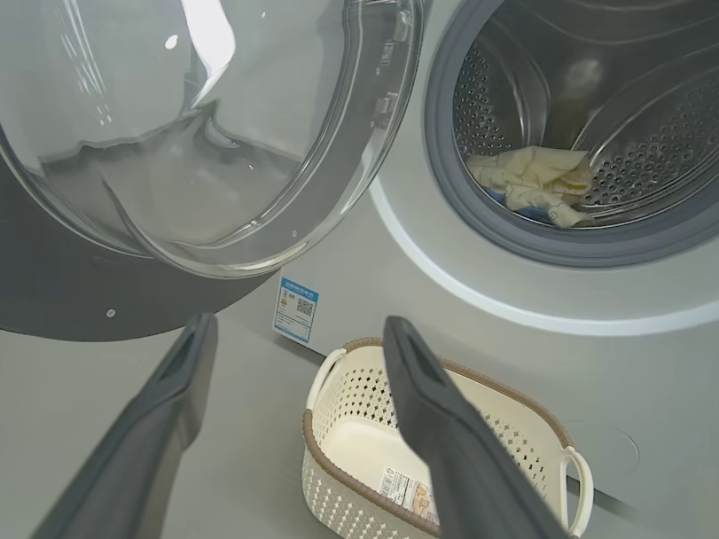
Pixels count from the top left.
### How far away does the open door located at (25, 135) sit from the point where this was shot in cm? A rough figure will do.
around 20 cm

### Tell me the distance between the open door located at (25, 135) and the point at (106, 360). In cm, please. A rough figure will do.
around 52 cm

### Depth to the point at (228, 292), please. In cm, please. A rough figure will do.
around 41 cm

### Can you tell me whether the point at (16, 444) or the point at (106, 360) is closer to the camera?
the point at (16, 444)

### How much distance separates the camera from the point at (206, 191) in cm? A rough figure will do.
around 31 cm

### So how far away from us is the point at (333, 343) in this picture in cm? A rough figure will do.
around 68 cm

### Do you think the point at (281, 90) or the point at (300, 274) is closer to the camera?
the point at (281, 90)

